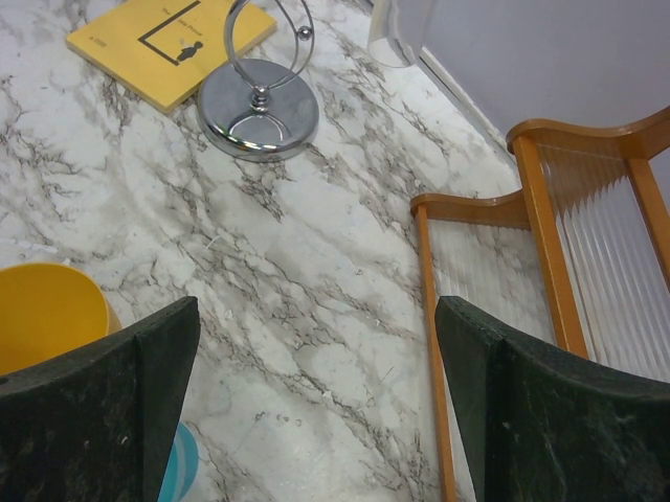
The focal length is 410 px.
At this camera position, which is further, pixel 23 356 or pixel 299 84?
pixel 299 84

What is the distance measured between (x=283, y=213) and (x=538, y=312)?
322 mm

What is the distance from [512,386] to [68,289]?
24.9cm

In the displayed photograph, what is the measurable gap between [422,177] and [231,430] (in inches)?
14.43

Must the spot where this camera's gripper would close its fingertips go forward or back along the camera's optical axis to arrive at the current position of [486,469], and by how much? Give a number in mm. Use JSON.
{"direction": "back", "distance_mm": 46}

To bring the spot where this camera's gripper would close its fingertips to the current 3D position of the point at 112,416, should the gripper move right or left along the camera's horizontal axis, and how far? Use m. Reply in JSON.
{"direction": "left", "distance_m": 0.042}

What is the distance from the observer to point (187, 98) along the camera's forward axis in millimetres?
493

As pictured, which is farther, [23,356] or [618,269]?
[618,269]

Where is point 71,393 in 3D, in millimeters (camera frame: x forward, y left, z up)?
(75, 49, -26)

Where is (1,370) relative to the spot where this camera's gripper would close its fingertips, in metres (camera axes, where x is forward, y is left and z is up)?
(0.093, 0.192, -0.052)

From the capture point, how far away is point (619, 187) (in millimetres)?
409

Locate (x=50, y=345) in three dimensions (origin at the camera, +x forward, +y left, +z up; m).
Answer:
(0.263, 0.185, -0.060)

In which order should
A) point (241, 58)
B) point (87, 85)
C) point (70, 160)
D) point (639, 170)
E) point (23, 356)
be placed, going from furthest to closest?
point (241, 58)
point (87, 85)
point (70, 160)
point (639, 170)
point (23, 356)

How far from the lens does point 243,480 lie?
0.35 meters

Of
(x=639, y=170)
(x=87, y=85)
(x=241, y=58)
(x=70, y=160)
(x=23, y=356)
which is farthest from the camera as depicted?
(x=241, y=58)

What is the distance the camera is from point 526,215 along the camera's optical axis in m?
0.50

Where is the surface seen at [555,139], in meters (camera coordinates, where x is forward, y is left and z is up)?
(0.371, -0.198, 0.103)

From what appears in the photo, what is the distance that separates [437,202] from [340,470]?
0.30 m

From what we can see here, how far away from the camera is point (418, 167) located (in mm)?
535

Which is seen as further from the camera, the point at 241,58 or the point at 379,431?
the point at 241,58

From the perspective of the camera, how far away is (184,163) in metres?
0.46

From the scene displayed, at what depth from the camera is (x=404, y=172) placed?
52.7 centimetres

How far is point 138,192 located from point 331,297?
23.1 cm

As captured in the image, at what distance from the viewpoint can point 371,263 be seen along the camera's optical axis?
0.46 m

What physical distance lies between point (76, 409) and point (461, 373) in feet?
0.32

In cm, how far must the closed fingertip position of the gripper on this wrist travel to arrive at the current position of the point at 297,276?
28.9

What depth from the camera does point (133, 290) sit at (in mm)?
392
